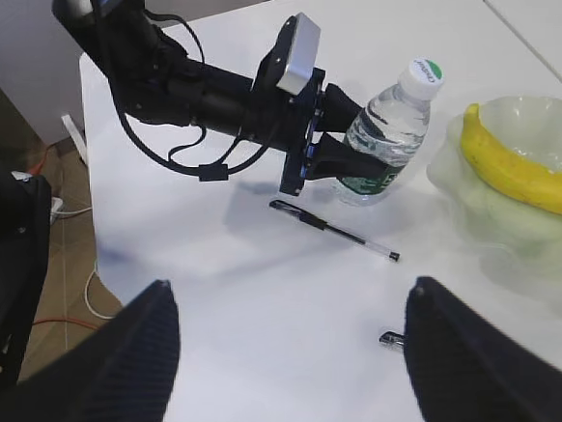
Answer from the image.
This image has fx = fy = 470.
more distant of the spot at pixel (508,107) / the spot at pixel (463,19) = The spot at pixel (463,19).
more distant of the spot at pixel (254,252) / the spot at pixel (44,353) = The spot at pixel (44,353).
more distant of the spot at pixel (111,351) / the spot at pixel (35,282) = The spot at pixel (35,282).
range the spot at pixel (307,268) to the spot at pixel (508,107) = 28.6 centimeters.
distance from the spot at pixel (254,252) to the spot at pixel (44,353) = 99.5 centimeters.
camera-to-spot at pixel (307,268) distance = 49.5 centimeters.
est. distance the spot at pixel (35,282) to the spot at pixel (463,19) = 66.1 centimeters.
